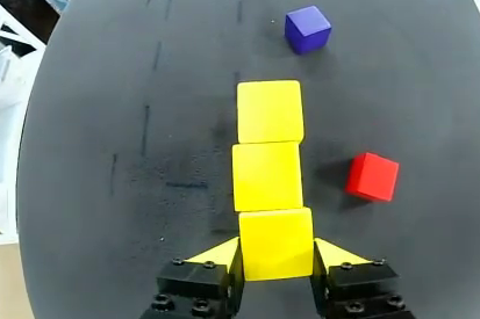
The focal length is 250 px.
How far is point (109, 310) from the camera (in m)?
0.165
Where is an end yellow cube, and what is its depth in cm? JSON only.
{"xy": [276, 243], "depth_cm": 9.9}
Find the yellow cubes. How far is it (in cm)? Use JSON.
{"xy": [269, 175], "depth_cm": 10.4}
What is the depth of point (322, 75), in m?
0.218
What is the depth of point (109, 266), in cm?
17.5
